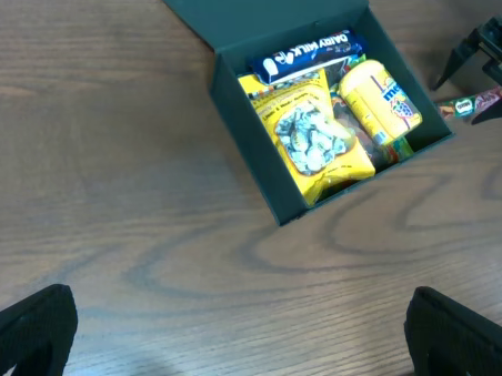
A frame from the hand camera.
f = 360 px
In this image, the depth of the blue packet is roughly 40.1 cm.
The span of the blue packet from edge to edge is 3.3 cm.
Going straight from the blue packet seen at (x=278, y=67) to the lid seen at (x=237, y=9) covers 12.0 cm.
